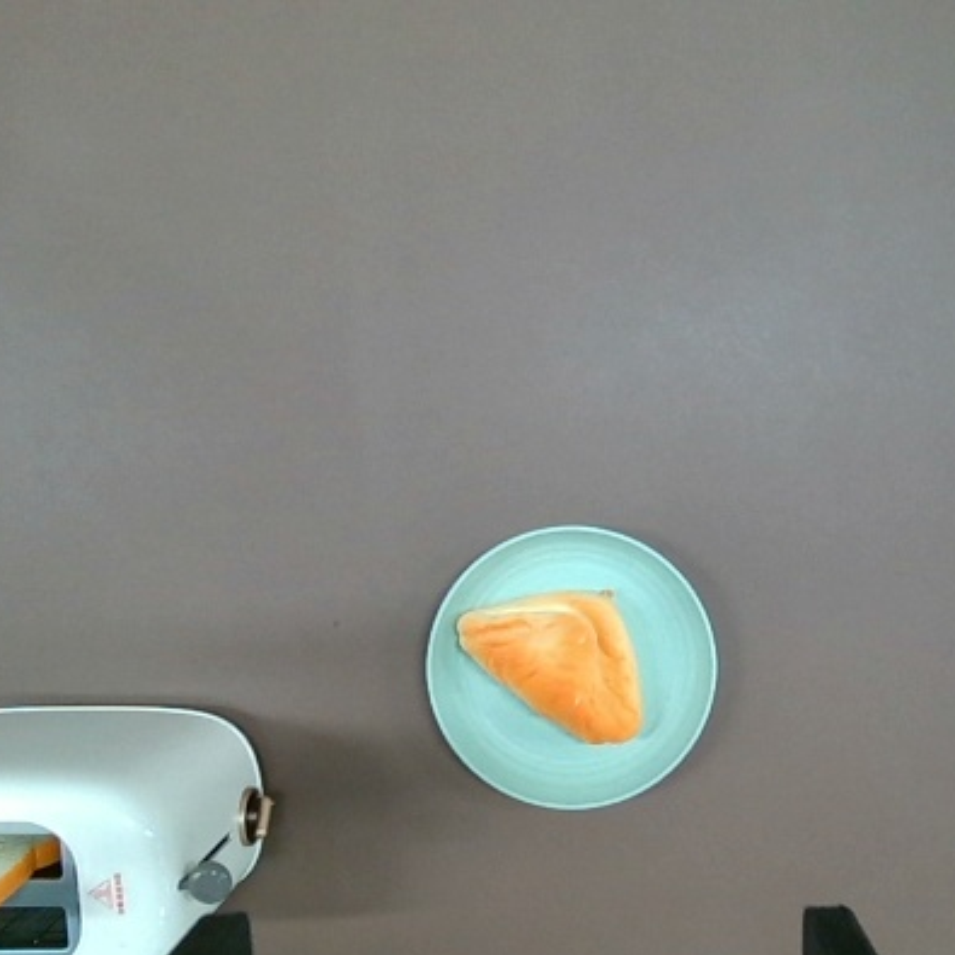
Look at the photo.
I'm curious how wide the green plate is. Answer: Around 20.1 cm, I'd say.
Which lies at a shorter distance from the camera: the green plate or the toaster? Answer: The toaster, it seems.
